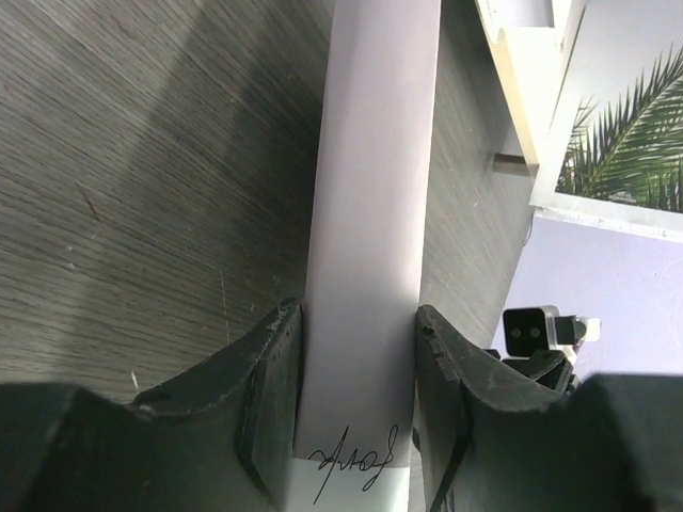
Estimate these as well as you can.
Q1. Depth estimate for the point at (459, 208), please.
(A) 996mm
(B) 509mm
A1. B

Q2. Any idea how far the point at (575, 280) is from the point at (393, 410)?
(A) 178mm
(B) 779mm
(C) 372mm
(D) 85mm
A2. B

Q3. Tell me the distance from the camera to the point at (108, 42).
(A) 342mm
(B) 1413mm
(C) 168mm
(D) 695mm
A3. C

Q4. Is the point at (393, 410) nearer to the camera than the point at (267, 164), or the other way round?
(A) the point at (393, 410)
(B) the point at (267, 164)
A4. A

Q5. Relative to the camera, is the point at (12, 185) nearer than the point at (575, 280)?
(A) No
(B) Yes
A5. B

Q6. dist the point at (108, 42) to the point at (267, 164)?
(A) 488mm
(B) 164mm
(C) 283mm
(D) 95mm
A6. D

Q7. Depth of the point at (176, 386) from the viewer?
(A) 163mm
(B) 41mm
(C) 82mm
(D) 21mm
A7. C

